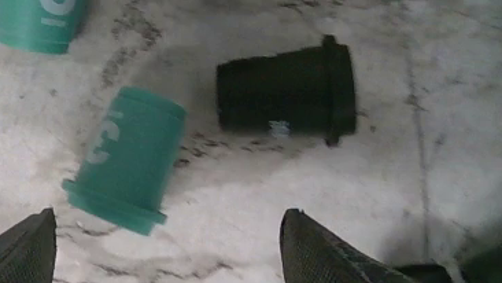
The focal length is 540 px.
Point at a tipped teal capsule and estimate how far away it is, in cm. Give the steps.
Location: (129, 160)
Endpoints: (105, 220), (158, 97)
Size in the image = sqrt((158 - 105)**2 + (220 - 97)**2) = 134 px
Physical size ~ 4.2 cm
Distance from the camera = focal length * physical size / size in the image = 540 * 4.2 / 134 = 16.9 cm
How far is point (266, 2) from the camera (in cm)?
19.1
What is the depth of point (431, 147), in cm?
20.0
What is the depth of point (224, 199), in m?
0.200
